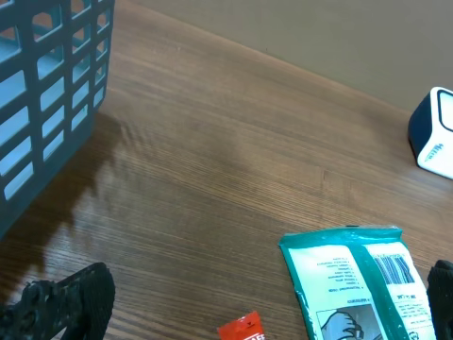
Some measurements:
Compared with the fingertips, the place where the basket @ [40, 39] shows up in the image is higher.
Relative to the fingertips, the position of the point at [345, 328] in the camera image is lower.
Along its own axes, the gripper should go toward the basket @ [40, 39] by 12.1 cm to the left and 6.4 cm up.
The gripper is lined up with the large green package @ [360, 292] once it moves 7.9 cm to the right and 14.4 cm down.
